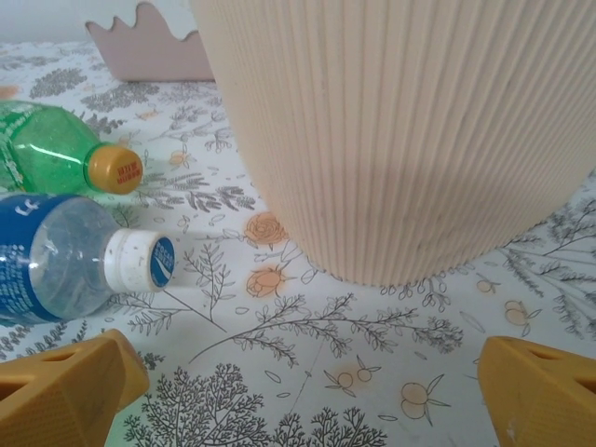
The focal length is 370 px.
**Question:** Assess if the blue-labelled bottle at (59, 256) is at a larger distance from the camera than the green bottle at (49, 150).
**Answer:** no

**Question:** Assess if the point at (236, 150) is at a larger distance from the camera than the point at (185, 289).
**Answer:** yes

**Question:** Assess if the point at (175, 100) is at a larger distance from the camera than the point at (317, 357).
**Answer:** yes

